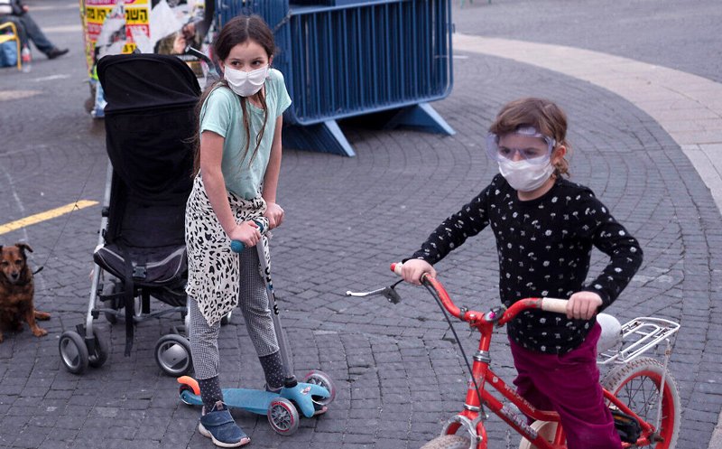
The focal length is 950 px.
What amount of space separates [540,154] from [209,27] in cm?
759

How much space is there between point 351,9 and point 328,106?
102 centimetres

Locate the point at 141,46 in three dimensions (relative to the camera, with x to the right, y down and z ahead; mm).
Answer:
(-2368, -1915, 10211)

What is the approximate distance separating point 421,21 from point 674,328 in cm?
734

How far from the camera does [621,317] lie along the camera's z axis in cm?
552

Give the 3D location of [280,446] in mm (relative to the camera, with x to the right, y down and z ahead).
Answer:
(-365, 1003, 4281)

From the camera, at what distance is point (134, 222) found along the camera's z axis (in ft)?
17.7

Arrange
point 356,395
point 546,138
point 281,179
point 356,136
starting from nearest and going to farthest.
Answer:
point 546,138, point 356,395, point 281,179, point 356,136

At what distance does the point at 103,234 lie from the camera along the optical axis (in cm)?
532

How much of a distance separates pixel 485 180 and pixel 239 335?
12.3 ft

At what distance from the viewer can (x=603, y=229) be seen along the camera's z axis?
3.11 meters

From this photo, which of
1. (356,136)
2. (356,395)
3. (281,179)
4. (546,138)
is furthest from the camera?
(356,136)

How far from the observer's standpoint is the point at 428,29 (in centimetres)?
1045

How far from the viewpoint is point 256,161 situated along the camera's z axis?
13.4 feet

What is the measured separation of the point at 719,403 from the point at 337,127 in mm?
6045

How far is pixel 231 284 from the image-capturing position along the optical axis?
423cm

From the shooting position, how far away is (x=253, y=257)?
4.30 m

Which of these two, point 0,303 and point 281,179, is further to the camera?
point 281,179

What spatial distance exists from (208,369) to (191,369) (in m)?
0.80

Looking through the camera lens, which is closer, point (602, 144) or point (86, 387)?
point (86, 387)

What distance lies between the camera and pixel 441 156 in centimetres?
957

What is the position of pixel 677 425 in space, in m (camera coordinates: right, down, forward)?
(1.31, 0.83, 3.94)
